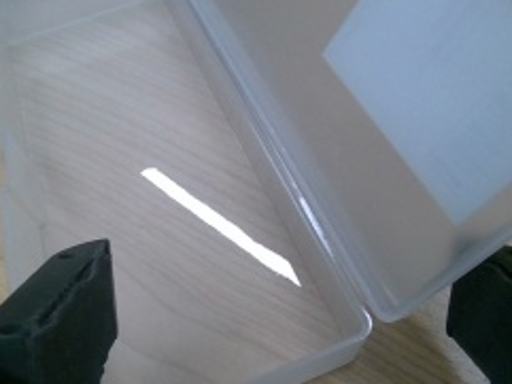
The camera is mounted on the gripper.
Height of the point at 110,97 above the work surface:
0.0 cm.
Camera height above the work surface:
11.1 cm.
